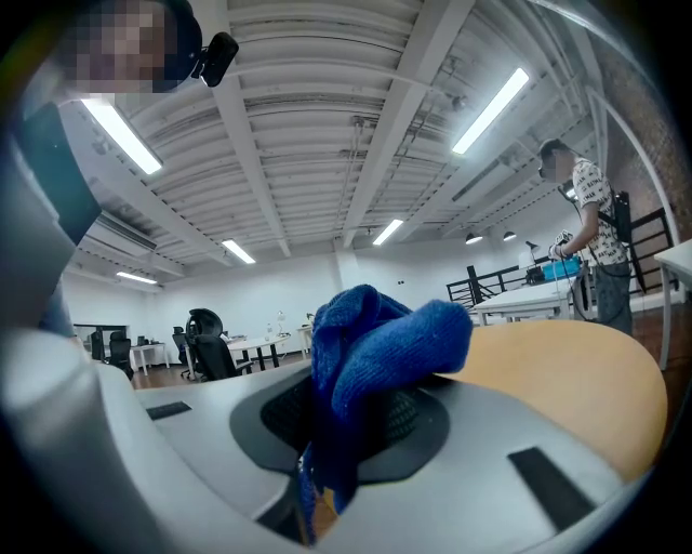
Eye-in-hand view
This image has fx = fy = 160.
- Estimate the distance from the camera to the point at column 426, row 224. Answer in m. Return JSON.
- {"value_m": 4.14}
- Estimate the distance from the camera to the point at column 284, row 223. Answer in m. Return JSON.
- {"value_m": 3.14}
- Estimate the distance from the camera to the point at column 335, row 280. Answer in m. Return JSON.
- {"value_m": 4.00}
